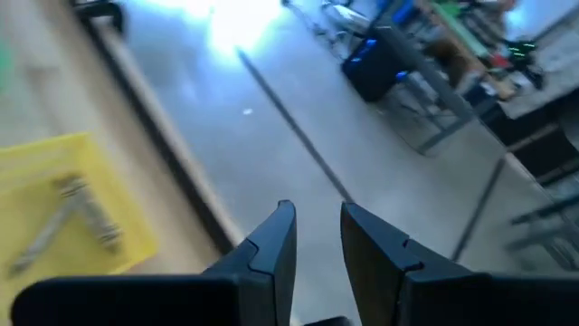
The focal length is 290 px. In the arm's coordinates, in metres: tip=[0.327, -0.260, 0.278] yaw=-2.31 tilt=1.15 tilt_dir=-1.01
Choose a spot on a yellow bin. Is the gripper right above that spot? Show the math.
Yellow bin: pixel (53, 213)
Where the gripper would land: below the image
Offset right in the image ≈ -0.139 m
Offset up in the image ≈ 0.098 m
Image right, in the arm's axes = (cos(yaw), sin(yaw)) = (cos(-2.31), sin(-2.31)) = (-0.674, -0.739)
Image up, in the arm's axes = (-sin(yaw), cos(yaw)) = (0.739, -0.674)
Move = offset right × image right + offset up × image up = -0.139 × (-0.674, -0.739) + 0.098 × (0.739, -0.674) = (0.166, 0.037) m
Target = tip + move = (0.327, -0.260) + (0.166, 0.037) = (0.493, -0.223) m
Distance to move = √(0.166² + 0.037²) = 0.170 m
Lined up (within 0.02 m)? 0.170 ≥ 0.02, so no
